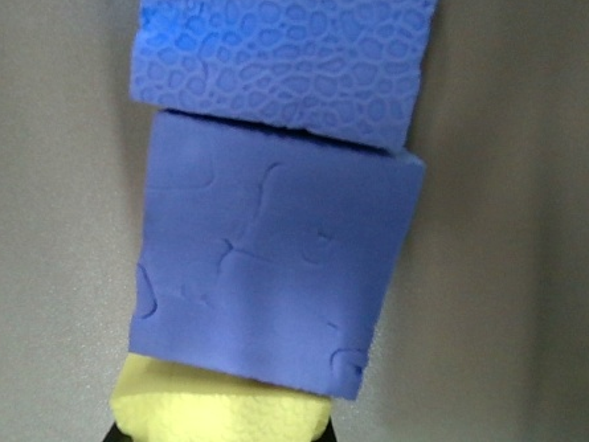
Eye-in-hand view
> Give the depth of the spot at pixel (142, 384) relative to the camera. (Unit: m) Leave out the unit.
0.130
> Camera-to-purple block at pixel (273, 265) range (m)? Leave out the unit.
0.119
> Which one is deeper in the image, the spot at pixel (21, 158) or the spot at pixel (220, 25)?
spot at pixel (21, 158)
